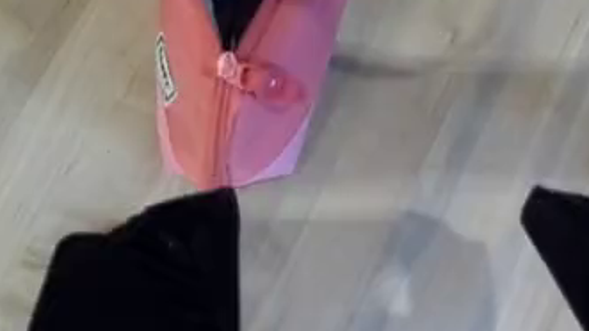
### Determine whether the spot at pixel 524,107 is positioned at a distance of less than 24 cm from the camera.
no

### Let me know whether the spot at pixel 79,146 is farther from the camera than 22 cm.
yes

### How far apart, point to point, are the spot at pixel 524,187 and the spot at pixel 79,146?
26.5 cm

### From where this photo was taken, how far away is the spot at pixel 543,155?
40.1 cm

